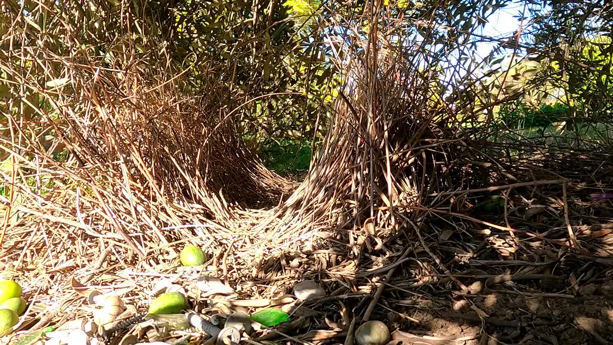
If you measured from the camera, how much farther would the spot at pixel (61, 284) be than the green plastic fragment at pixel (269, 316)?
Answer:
~14.8 cm
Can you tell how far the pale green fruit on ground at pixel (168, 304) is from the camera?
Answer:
~70.9 cm
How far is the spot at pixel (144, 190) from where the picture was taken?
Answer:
~98.7 cm
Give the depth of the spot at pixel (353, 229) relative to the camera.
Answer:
~84.4 cm
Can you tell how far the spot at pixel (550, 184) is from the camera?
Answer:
~90.5 cm
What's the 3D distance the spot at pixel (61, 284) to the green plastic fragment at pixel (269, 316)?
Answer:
~33.7 cm
